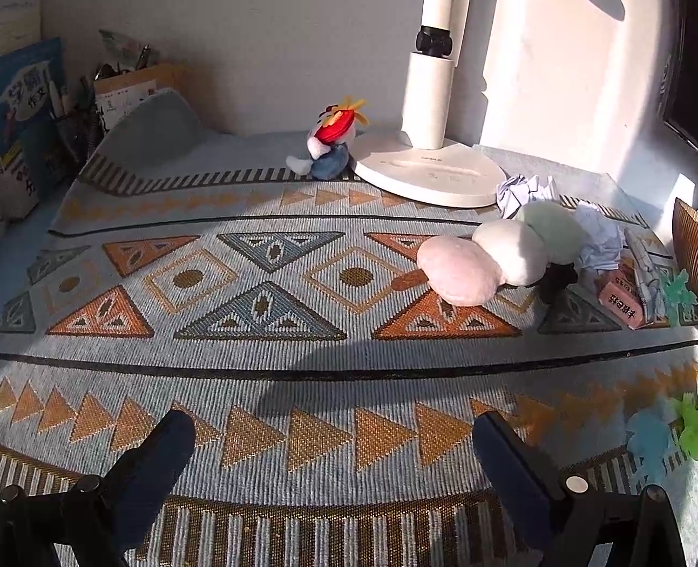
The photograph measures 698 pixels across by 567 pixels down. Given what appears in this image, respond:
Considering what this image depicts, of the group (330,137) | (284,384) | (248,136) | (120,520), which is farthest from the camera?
(248,136)

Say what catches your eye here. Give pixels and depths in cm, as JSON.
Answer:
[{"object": "white lamp", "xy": [429, 172], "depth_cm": 27.5}]

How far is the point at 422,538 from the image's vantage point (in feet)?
0.31

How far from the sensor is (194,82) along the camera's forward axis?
0.31m

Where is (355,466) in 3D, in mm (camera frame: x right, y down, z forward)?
(3, 70, 114)

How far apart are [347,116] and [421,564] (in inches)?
11.07

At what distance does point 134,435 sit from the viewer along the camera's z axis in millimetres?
111

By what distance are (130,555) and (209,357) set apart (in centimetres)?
10.0

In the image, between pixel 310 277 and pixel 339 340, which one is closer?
pixel 339 340

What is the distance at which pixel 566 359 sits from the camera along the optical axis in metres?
0.16

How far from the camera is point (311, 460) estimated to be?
0.12 m

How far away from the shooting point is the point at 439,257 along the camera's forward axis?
17.4cm

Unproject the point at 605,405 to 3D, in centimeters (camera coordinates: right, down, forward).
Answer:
(14.6, 6.3, 13.6)

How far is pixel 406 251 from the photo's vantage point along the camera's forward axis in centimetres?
21.4

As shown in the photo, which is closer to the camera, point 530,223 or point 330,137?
point 530,223

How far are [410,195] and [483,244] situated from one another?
9.4 cm

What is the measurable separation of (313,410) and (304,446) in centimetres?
1.6

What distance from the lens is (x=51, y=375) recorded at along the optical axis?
123mm
